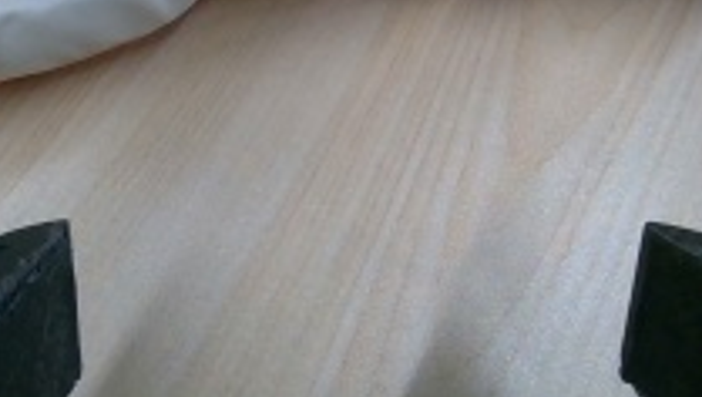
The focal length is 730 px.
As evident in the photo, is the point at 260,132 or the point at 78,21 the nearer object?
the point at 78,21

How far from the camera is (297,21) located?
146 mm

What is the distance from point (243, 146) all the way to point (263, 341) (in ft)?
0.119

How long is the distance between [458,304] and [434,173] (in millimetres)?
25

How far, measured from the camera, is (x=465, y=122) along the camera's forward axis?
5.66 inches

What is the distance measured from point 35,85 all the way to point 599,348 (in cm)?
11.1

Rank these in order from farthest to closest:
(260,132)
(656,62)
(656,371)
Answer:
(656,62) > (260,132) > (656,371)

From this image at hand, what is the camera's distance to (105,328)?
0.114m

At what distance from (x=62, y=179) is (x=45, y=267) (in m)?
0.047

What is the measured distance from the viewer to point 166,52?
0.451 ft

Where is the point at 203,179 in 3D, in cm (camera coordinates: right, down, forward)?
(-2.6, -0.3, 12.8)

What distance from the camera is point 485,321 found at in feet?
0.419

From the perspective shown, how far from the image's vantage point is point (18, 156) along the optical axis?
123 millimetres

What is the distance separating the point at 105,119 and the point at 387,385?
0.068 metres

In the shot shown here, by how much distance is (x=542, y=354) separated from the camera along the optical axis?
0.418ft

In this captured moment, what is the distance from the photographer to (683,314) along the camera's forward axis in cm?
8.7

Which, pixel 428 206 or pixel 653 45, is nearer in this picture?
pixel 428 206

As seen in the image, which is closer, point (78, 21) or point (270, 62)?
point (78, 21)

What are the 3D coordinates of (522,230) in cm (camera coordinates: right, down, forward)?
(3.1, 0.6, 13.6)

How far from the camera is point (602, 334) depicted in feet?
0.430

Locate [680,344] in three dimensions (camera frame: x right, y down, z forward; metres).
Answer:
(0.038, 0.017, 0.088)

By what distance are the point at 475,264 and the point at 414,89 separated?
0.120 ft

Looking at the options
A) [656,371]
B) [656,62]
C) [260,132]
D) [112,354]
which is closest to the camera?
[656,371]
